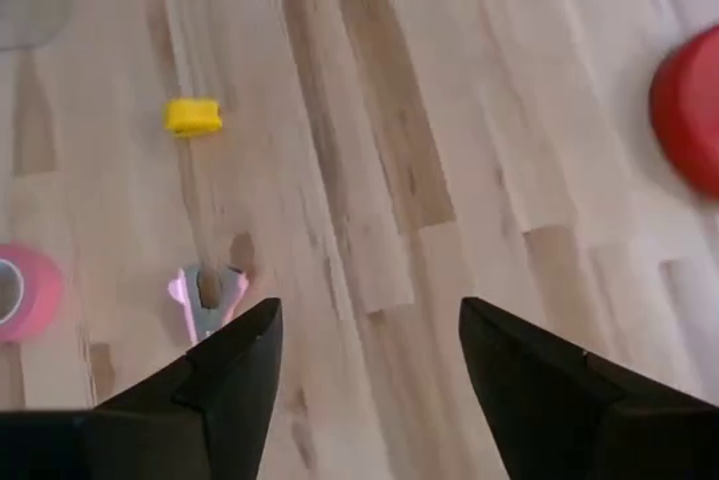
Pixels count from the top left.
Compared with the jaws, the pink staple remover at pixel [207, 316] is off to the left.
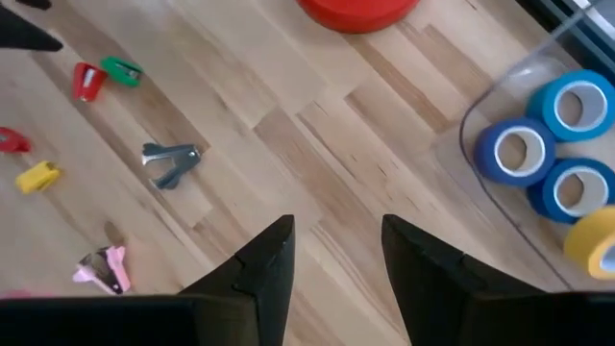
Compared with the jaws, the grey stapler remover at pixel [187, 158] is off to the left.
